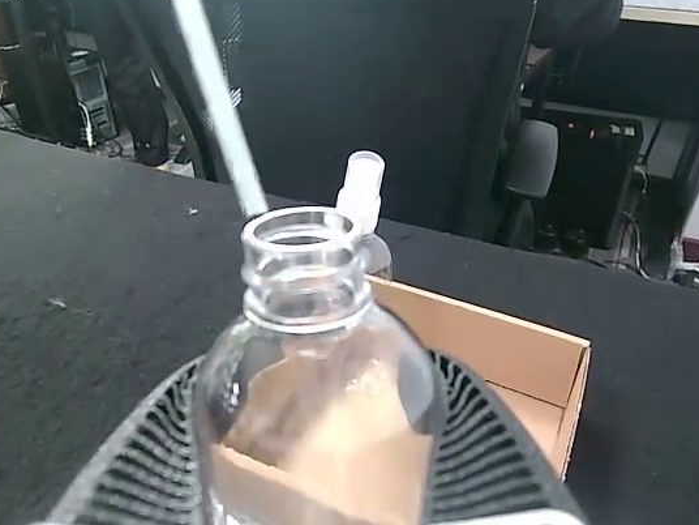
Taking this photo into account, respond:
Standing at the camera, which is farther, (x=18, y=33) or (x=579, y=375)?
(x=18, y=33)

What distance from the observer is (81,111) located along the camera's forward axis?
6.919 ft

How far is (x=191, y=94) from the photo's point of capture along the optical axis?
29.37 inches

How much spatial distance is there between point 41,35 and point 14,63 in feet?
0.41

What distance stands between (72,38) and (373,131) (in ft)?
5.76

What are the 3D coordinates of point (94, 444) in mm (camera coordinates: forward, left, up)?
(321, 137, -98)

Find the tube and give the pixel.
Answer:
[213,75]

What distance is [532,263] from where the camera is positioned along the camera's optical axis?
0.45 metres

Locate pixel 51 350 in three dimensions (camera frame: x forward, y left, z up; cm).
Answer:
(37.9, 18.9, -5.6)

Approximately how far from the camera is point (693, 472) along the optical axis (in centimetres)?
30.5

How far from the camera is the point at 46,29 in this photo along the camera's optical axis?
1.92 m

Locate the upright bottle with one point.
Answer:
(309, 344)

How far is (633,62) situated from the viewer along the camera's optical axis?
149.0 cm

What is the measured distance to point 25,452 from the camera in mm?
318

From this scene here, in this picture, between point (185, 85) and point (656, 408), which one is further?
point (185, 85)

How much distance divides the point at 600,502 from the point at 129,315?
0.30 m

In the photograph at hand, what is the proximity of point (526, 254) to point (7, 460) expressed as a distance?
14.32 inches

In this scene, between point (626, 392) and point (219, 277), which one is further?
point (219, 277)

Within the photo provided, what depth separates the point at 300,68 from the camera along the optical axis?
0.60m
